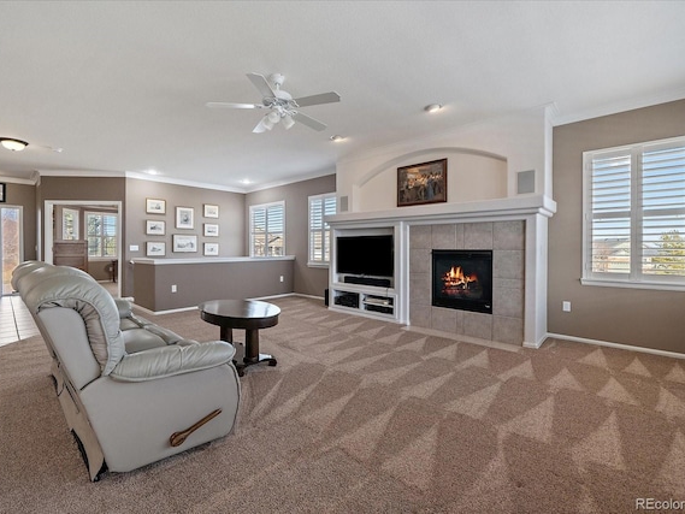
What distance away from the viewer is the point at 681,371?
3261mm

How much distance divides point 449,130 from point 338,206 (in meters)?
2.12

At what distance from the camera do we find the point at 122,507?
145 cm

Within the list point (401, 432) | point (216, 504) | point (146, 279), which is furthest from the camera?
point (146, 279)

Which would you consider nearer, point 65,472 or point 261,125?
point 65,472

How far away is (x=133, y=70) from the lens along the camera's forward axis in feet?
9.56

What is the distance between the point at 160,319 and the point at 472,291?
4.48 metres

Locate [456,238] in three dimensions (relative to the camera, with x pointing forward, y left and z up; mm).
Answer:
(4421, -1450, 230)

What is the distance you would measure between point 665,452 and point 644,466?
260mm

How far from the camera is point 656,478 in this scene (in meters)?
1.77

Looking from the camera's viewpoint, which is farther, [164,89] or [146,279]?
[146,279]

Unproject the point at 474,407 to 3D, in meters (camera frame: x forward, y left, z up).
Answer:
(2.47, -0.94, -1.07)

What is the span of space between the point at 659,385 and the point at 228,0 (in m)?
4.35

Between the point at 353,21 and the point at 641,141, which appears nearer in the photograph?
the point at 353,21

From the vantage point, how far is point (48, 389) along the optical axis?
2.61m

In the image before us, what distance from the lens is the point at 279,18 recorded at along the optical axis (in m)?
2.31

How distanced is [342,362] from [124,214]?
594cm

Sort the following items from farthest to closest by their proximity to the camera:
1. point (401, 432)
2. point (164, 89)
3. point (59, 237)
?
point (59, 237), point (164, 89), point (401, 432)

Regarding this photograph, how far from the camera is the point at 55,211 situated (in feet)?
29.2

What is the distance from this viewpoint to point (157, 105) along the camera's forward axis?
364 centimetres

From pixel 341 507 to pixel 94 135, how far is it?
5.35m

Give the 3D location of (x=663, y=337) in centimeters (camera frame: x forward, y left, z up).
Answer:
(369, -333, -84)

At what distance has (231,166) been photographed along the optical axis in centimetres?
647
